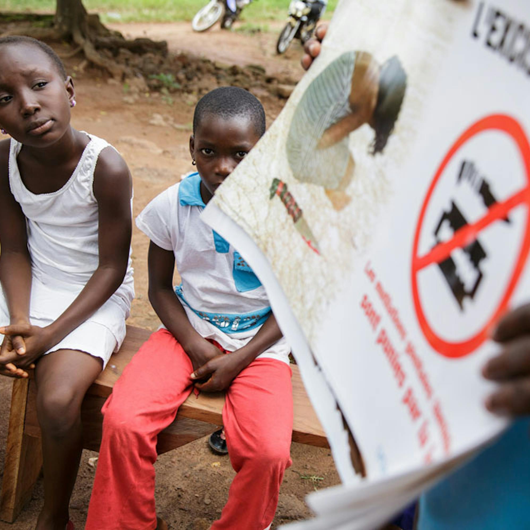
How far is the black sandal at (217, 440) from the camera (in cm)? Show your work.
Opposite edges: (220, 428), (220, 455)
Physical size ~ 12.3 cm
Size in pixels = 455 - 428 = 27 px
Focal length ~ 630 px
Distance from the camera = focal length * physical size / size in pixels = 630 * 12.3 / 27 = 287.0 cm
